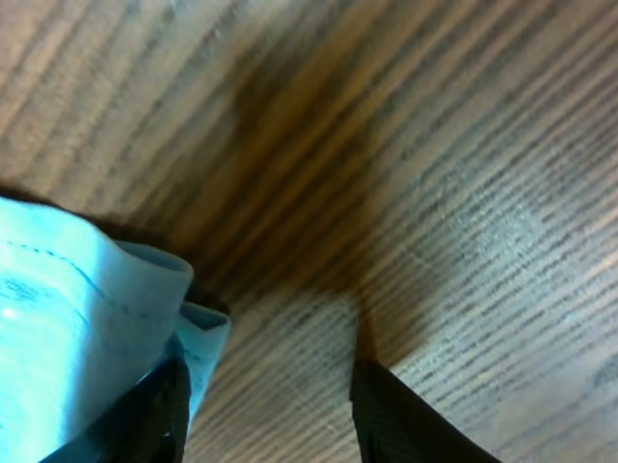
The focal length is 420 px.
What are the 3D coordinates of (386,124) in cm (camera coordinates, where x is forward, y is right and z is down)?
(7.4, 1.3, -1.9)

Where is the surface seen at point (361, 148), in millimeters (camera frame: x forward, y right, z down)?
(76, 9, -15)

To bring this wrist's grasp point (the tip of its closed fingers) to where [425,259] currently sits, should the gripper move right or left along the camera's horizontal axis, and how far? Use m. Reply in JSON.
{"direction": "right", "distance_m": 0.032}

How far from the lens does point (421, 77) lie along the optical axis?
71 millimetres

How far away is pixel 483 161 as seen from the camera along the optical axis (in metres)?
0.077

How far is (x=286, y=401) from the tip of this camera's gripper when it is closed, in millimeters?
10

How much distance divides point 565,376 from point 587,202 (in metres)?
0.041

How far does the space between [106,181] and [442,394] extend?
0.284 ft

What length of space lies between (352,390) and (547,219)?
0.055 m

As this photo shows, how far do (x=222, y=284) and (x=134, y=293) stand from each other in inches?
0.74

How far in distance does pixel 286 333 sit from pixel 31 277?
0.057 metres

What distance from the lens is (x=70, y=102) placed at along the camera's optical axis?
0.072 meters

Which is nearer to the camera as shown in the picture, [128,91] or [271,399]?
[128,91]

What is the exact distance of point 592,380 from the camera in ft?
0.314

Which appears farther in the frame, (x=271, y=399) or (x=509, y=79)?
(x=271, y=399)

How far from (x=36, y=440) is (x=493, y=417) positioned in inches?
4.57

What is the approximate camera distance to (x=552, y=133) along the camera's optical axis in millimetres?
74

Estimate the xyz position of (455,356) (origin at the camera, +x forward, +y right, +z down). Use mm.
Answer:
(94, 31, 27)

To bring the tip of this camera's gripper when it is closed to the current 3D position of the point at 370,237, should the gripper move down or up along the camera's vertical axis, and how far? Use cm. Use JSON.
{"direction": "up", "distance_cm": 3.3}

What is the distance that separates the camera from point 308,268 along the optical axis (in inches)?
3.37

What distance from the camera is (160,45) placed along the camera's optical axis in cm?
6.9

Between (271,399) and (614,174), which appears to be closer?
(614,174)

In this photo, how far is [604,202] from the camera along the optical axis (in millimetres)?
79

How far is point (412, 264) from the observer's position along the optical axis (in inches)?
3.35

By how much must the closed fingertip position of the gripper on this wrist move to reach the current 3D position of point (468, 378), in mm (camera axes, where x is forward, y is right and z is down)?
(2, 44, -2)
